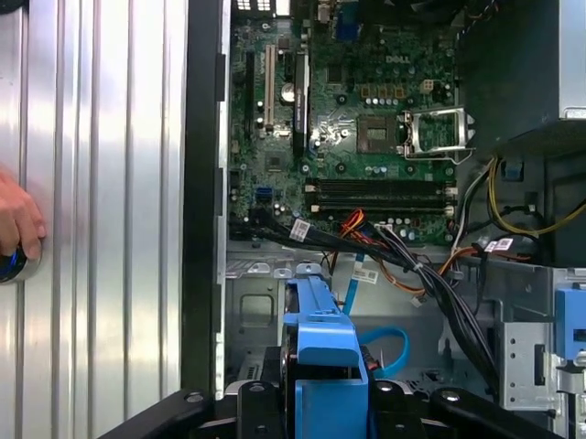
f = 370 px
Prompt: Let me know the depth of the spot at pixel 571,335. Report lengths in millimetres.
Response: 240 millimetres from the camera.

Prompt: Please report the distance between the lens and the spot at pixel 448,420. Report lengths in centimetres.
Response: Somewhere near 10.4 centimetres.

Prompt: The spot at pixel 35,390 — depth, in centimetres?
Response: I'd say 40.2 centimetres.

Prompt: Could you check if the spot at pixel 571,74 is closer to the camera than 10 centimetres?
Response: no

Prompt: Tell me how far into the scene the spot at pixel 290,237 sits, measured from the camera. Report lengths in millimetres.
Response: Somewhere near 323 millimetres.

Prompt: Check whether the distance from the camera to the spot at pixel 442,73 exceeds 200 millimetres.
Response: yes

